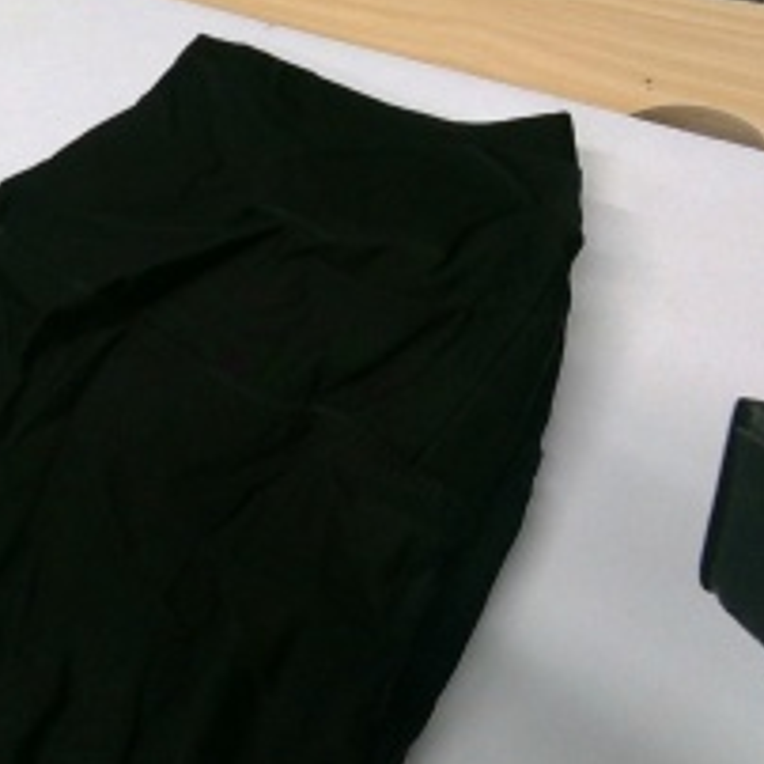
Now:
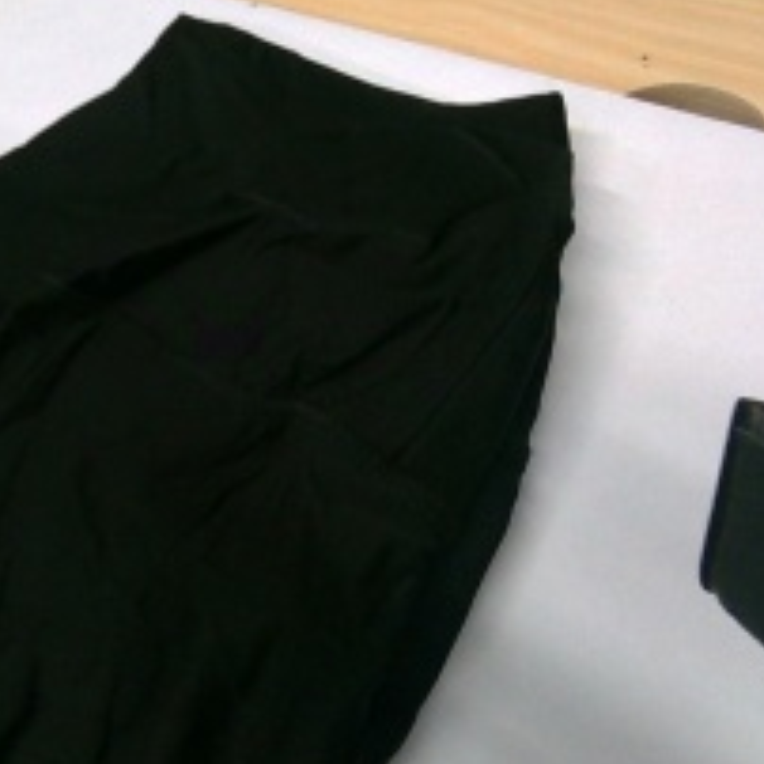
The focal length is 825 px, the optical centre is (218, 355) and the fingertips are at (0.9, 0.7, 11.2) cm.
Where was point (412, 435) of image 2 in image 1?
[429, 437]
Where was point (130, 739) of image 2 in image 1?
[160, 726]
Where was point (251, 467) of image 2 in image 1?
[276, 466]
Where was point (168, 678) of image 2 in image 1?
[196, 668]
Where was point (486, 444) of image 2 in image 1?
[500, 446]
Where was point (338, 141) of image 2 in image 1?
[354, 157]
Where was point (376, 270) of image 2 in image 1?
[393, 280]
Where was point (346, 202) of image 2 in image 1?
[363, 215]
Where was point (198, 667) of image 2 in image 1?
[225, 658]
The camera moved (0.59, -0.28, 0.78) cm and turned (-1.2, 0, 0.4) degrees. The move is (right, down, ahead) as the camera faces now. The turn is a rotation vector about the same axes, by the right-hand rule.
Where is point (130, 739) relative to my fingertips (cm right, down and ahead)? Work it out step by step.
Same point in image 1: (160, 726)
Lens distortion: small
Without the rotation = (160, 726) rotated by (1.2, 0, -0.4) degrees = (163, 706)
Parallax in x = 163 - 130 = 33 px
Pixels from centre = 163 - 218 = -55 px
Depth = (focal length * move right - pixels from centre * move ahead) / parallax = (825 * 0.59 - (-55) * 0.78) / 33 = (486.75 - (-42.9)) / 33 = 529.65 / 33 = 16.1 cm
Right of the camera = (x - centre x) * depth / focal length = (130 - 218) * 16.1 / 825 = -1.7 cm
Down from the camera = (y - centre y) * depth / focal length = (739 - 355) * 16.1 / 825 = 7.5 cm
Offset = (right, down, depth) - fingertips = (-1.7, 7.5, 16.1) - (0.9, 0.7, 11.2) = (-2.6, 6.8, 4.9) cm
Would closing now pinch that exact spot? no
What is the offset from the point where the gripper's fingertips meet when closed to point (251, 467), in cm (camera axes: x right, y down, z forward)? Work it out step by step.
Same point in image 1: (276, 466)
Lens distortion: small
Without the rotation = (276, 466) rotated by (1.2, 0, -0.4) degrees = (277, 448)
Parallax in x = 277 - 251 = 26 px
Pixels from centre = 277 - 218 = 59 px
Depth = (focal length * move right - pixels from centre * move ahead) / parallax = (825 * 0.59 - 59 * 0.78) / 26 = (486.75 - 46.02) / 26 = 440.73 / 26 = 17.0 cm
Right of the camera = (x - centre x) * depth / focal length = (251 - 218) * 17.0 / 825 = 0.7 cm
Down from the camera = (y - centre y) * depth / focal length = (467 - 355) * 17.0 / 825 = 2.3 cm
Offset = (right, down, depth) - fingertips = (0.7, 2.3, 17.0) - (0.9, 0.7, 11.2) = (-0.2, 1.6, 5.8) cm
Would closing now pinch that exact spot? no
